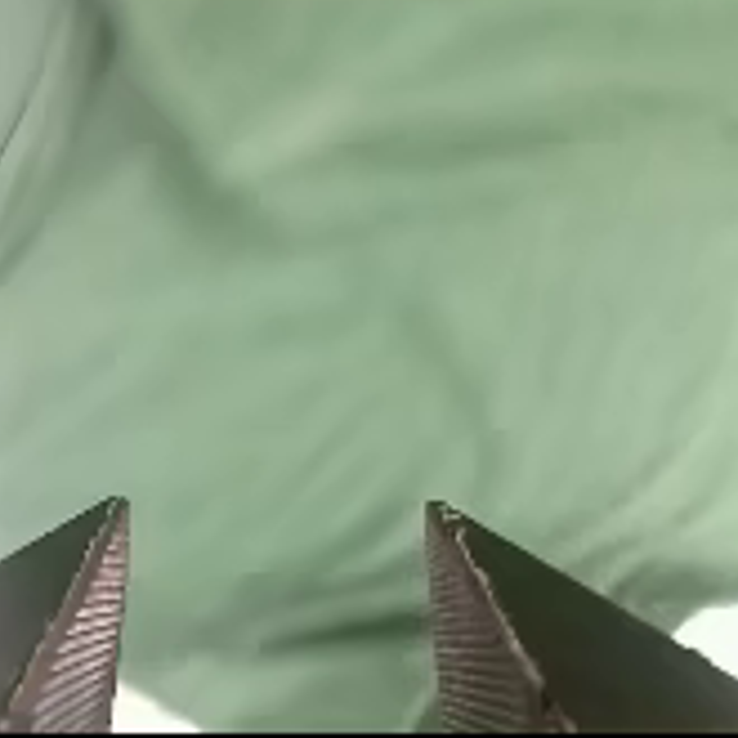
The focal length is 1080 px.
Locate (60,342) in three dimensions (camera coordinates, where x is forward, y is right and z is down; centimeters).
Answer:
(25.8, -7.5, -0.7)

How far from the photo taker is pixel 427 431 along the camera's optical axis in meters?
0.33

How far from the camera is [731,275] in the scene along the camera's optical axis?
0.35 meters

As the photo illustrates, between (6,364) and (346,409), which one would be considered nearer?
(6,364)

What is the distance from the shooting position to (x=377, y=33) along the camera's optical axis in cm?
24.1

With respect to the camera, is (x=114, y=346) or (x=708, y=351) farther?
(x=708, y=351)

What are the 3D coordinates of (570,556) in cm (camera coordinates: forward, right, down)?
(40.5, 7.5, 7.0)

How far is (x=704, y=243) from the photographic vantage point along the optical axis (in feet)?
1.09

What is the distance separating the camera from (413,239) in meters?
0.28

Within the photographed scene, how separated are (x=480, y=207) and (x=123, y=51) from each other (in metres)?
0.11

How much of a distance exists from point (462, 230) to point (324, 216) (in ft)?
0.14

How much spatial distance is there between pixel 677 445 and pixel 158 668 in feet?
0.64

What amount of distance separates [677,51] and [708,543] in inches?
8.88

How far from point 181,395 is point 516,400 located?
0.368ft

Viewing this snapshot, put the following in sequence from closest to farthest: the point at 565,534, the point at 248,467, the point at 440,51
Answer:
the point at 440,51 → the point at 248,467 → the point at 565,534

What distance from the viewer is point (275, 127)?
245 mm

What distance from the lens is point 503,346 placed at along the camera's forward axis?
1.065 ft

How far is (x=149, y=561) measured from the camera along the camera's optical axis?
12.52 inches

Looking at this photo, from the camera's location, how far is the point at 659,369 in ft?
1.18

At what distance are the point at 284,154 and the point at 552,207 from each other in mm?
84

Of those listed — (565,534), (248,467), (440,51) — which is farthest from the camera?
(565,534)

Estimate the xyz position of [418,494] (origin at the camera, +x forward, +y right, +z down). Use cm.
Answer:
(35.1, 1.6, 4.1)

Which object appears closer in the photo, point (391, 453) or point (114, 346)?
point (114, 346)
